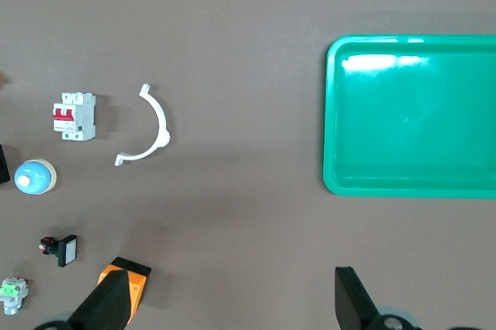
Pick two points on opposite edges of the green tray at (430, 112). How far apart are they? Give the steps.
Physical size ≈ 26.3 cm
Edge pixels: (430, 197), (432, 35)
Size in the image = sqrt((432 - 430)^2 + (197 - 35)^2) = 162 px
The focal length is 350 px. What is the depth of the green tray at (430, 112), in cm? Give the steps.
Distance from the camera = focal length * physical size / size in the image = 350 * 26.3 / 162 = 56.8 cm
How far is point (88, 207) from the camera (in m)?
0.647
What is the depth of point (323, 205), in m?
0.623
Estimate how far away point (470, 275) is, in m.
0.628
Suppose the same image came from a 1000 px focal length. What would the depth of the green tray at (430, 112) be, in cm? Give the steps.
Distance from the camera = focal length * physical size / size in the image = 1000 * 26.3 / 162 = 162.3 cm
